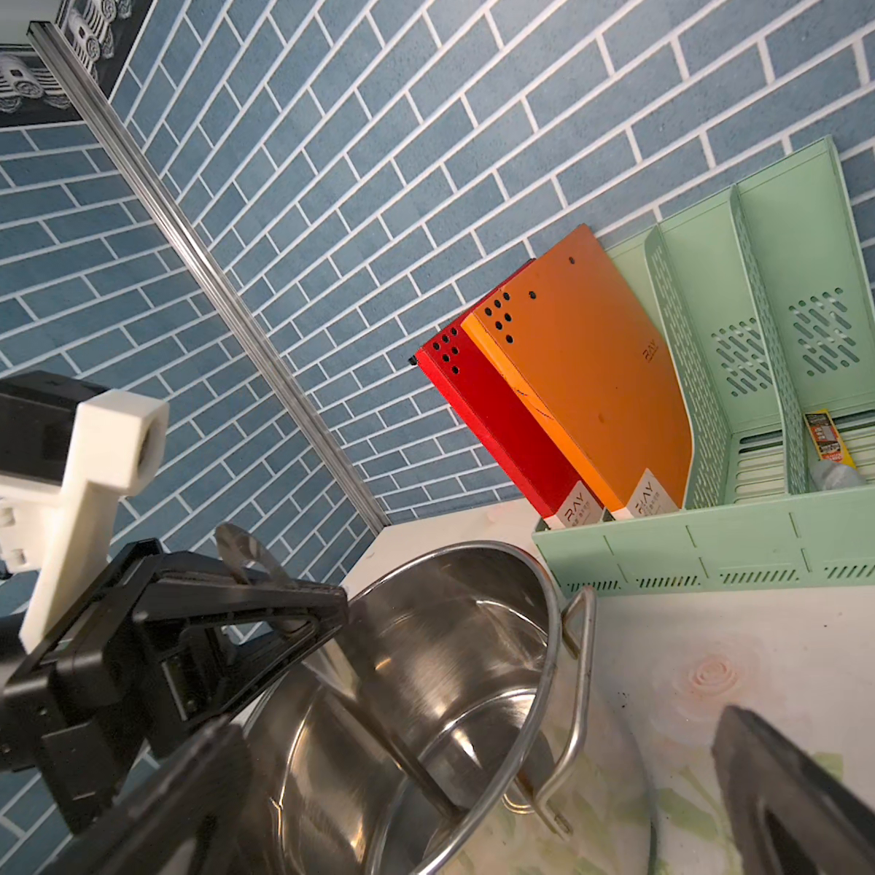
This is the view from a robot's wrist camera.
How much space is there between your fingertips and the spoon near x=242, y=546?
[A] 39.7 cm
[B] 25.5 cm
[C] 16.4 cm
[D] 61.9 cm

C

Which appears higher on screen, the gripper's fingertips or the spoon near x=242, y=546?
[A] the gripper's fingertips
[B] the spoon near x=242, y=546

B

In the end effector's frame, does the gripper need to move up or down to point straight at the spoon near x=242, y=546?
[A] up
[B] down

B

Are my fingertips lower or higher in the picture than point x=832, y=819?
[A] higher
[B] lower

A

